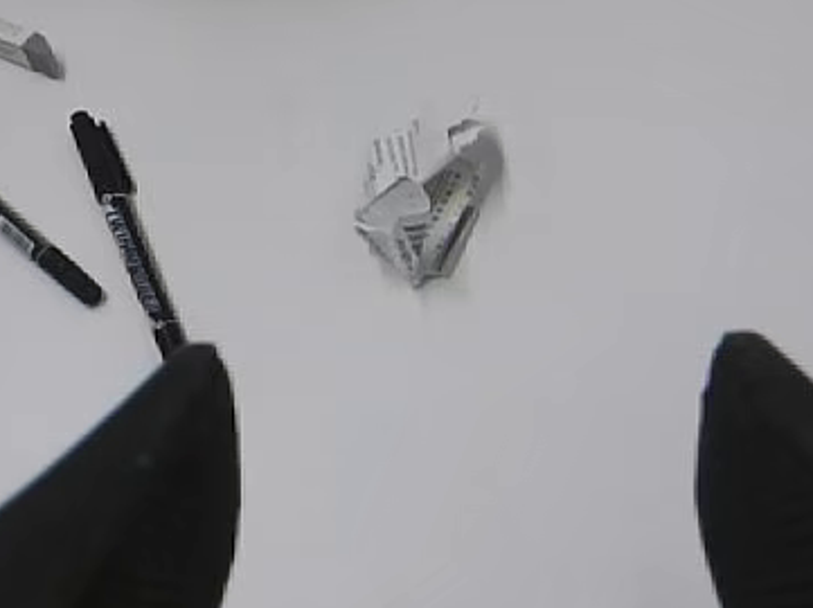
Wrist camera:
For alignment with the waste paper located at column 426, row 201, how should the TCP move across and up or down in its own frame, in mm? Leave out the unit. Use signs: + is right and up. [-12, -94]
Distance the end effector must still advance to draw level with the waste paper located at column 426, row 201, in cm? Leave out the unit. 26.1
